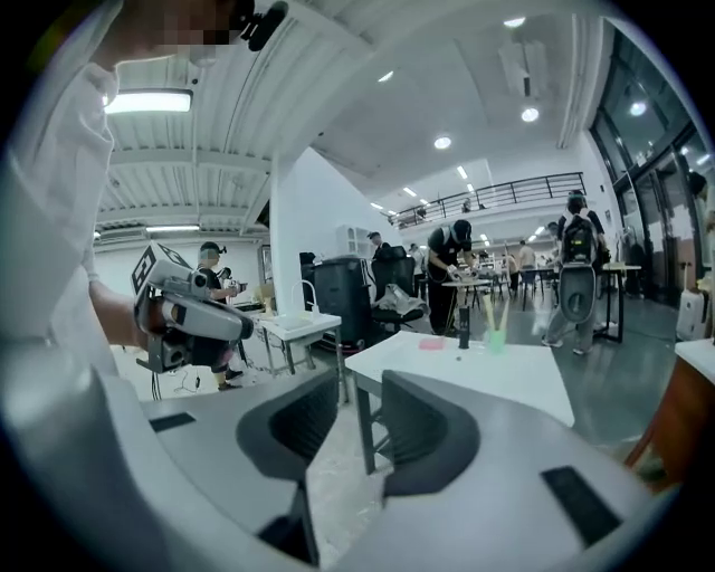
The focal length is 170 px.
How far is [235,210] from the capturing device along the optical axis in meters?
2.99

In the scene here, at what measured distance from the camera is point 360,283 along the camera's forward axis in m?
1.84

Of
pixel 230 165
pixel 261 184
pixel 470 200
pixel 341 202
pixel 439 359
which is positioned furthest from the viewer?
pixel 470 200

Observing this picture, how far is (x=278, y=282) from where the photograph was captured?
1.71 metres

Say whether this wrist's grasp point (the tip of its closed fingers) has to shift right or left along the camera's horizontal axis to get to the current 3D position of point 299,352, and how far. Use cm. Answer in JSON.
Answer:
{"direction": "left", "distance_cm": 68.7}

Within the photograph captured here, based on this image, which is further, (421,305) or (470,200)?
(470,200)

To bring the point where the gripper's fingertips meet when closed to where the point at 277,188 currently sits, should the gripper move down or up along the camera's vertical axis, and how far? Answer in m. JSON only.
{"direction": "up", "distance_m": 1.161}

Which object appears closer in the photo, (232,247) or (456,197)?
(232,247)

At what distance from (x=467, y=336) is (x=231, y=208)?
4382mm

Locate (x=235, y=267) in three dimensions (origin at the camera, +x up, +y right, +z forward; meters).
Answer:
(0.470, -3.058, 3.559)

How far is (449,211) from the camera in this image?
5952mm

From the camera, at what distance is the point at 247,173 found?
2072mm

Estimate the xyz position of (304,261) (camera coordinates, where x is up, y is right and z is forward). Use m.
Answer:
(0.343, -0.772, 2.254)

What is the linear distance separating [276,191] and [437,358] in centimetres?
211.0

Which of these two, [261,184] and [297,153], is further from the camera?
[261,184]

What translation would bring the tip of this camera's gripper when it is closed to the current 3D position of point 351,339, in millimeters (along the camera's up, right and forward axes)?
(-491, -84, 1595)

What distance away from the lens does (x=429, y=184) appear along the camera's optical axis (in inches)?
267.07

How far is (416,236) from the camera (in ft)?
21.51

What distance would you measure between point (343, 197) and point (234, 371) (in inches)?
147.64

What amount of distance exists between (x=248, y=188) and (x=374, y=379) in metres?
3.49

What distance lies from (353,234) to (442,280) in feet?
7.12

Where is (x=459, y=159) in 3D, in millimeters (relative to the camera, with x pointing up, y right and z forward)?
(4831, 3764, 4917)

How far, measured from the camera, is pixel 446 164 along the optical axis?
5313 mm

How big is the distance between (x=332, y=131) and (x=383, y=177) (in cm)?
309.3

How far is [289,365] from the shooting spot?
1.03 meters

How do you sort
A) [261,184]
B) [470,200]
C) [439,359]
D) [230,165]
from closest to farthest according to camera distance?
[439,359] → [230,165] → [261,184] → [470,200]

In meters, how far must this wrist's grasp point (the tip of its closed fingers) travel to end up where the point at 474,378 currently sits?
0.55
